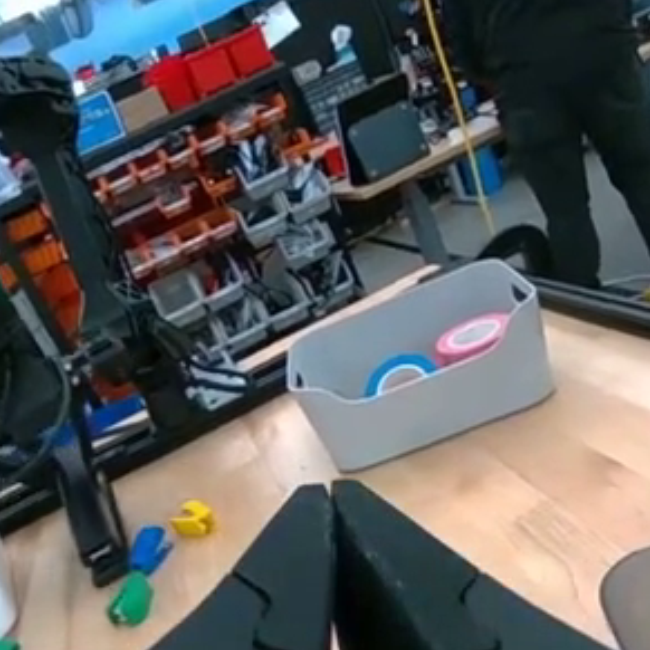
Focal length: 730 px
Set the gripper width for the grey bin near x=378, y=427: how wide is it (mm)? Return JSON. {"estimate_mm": 181}
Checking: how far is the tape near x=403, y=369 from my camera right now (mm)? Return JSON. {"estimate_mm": 572}
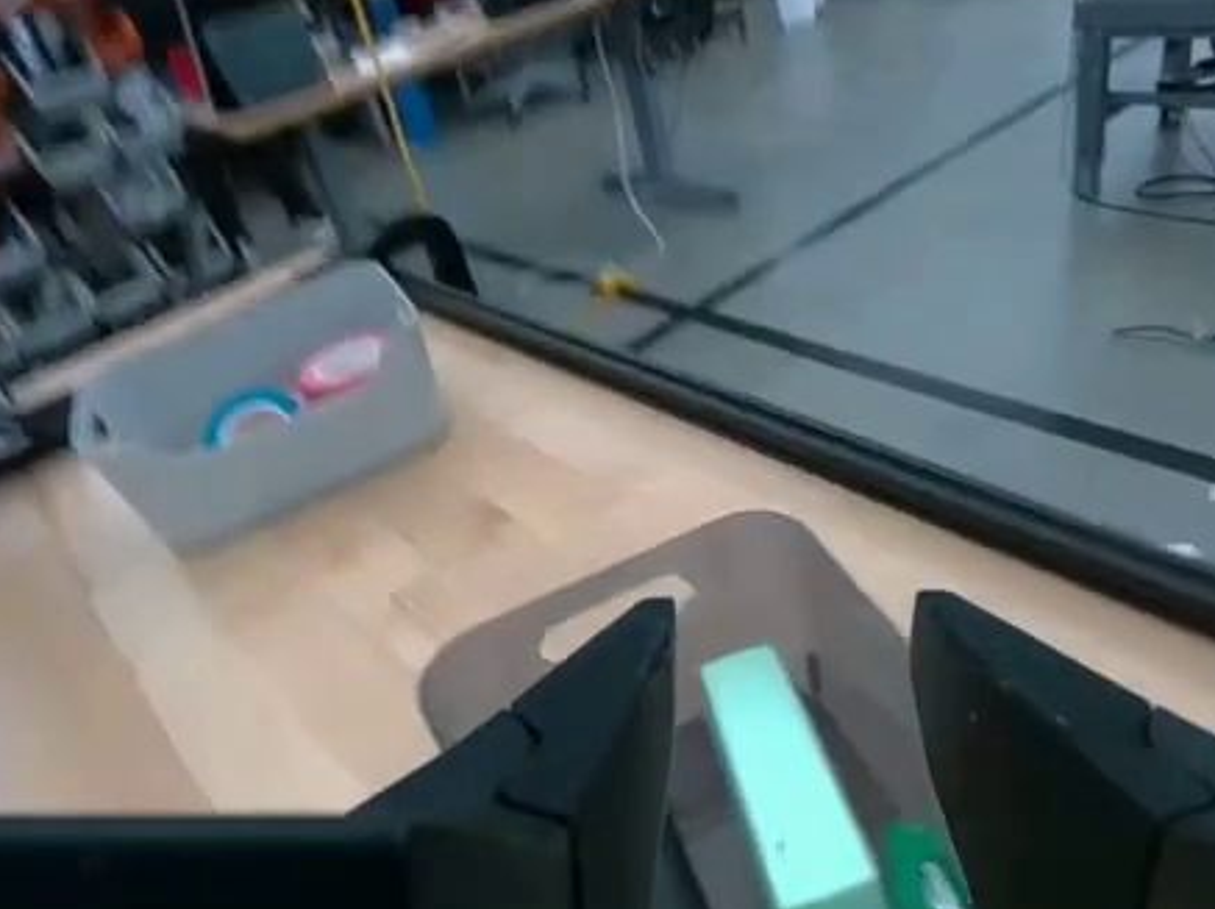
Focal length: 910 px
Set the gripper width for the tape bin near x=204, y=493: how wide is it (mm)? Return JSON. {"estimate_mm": 182}
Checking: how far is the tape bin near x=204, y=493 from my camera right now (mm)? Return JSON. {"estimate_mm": 503}
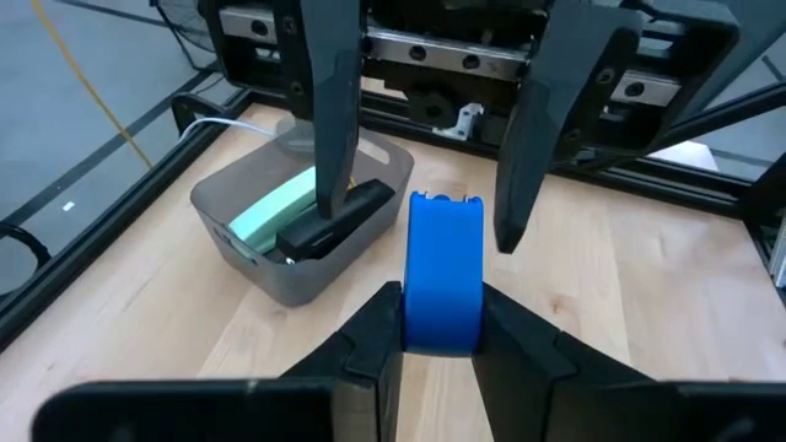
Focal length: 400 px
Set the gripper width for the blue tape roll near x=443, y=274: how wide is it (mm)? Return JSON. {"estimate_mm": 17}
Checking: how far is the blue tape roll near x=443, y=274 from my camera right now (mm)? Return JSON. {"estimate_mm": 89}
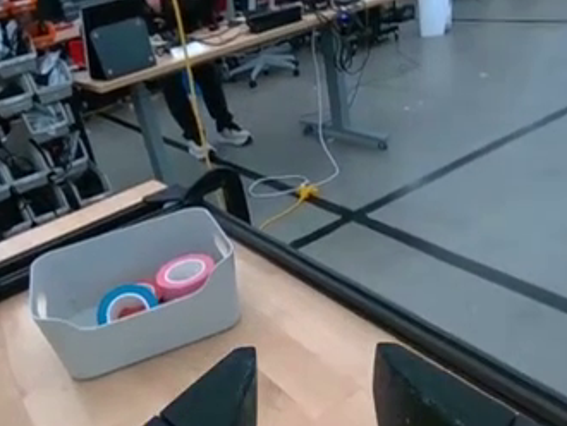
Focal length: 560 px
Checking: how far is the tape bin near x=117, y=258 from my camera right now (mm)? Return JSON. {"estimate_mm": 616}
